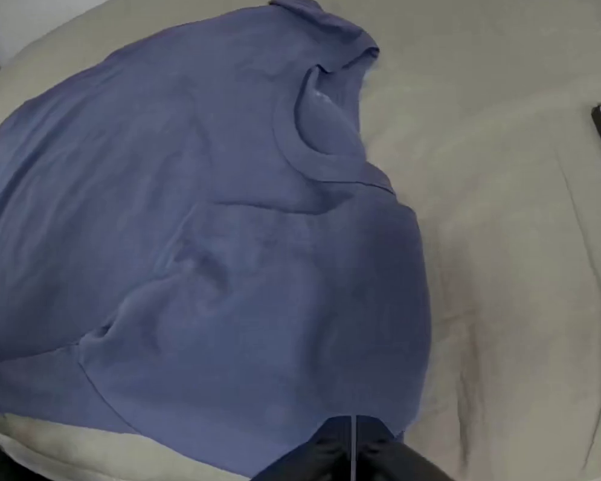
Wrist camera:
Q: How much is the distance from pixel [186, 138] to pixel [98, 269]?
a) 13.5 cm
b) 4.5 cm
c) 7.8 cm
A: a
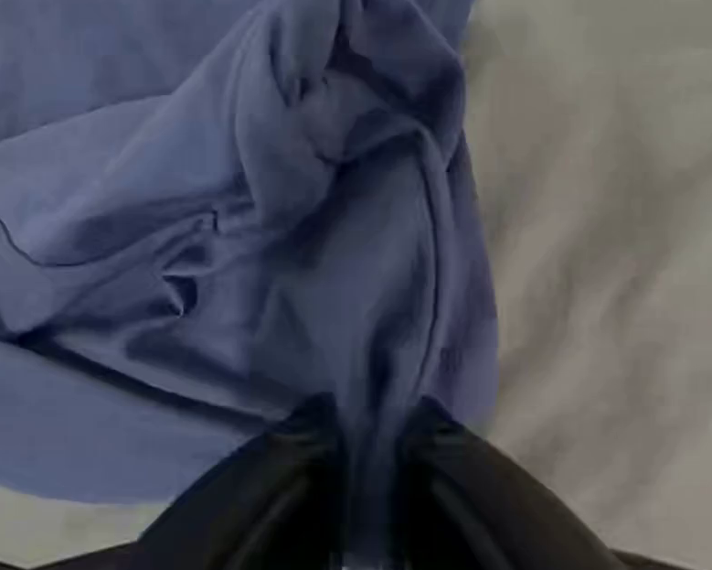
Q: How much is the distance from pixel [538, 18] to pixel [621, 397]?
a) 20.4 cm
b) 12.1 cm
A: b
